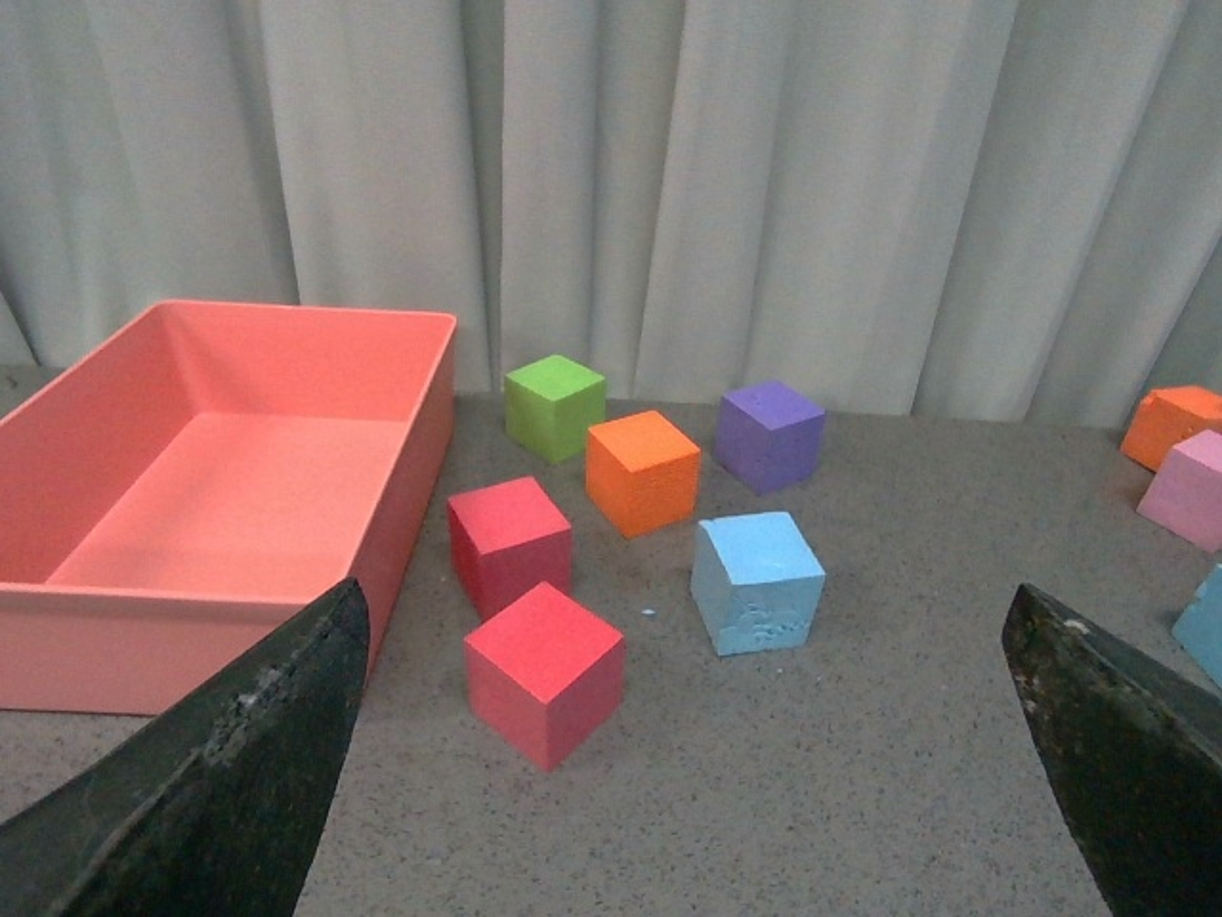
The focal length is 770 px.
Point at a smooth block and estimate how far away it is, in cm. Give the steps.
Pixel: (545, 663)
Endpoints: (490, 724), (596, 617)
Size in the image = √((596 − 490)² + (724 − 617)²) = 151 px
Physical size ≈ 8.0 cm
Depth = focal length × physical size ÷ size in the image = 770 × 8.0 ÷ 151 = 40.8 cm
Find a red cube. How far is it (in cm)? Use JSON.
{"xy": [510, 539], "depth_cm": 45.2}
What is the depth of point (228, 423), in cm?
64.8
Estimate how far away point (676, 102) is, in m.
0.568
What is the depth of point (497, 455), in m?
0.634
